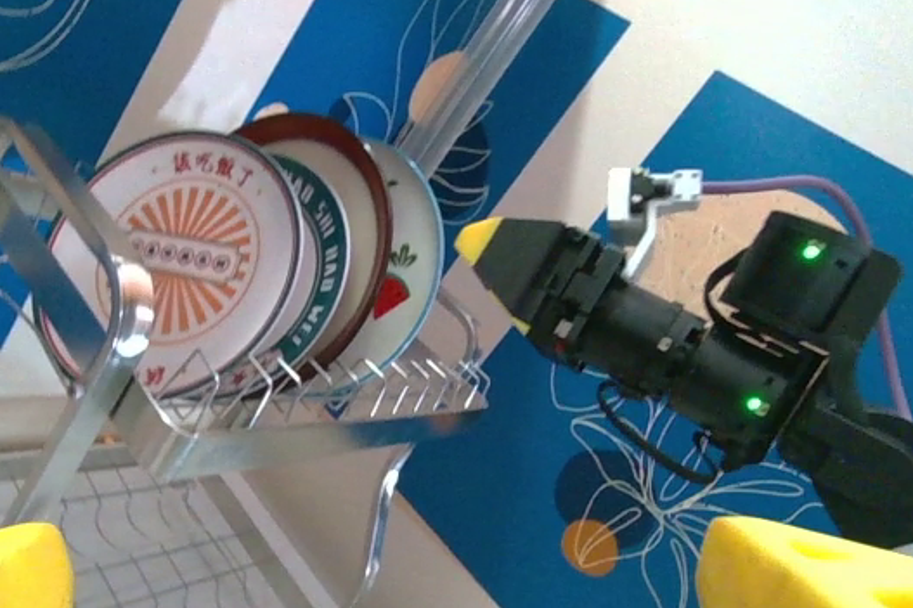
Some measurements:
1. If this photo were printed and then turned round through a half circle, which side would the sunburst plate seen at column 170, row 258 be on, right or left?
Right
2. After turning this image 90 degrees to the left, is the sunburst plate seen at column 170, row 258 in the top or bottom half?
Bottom
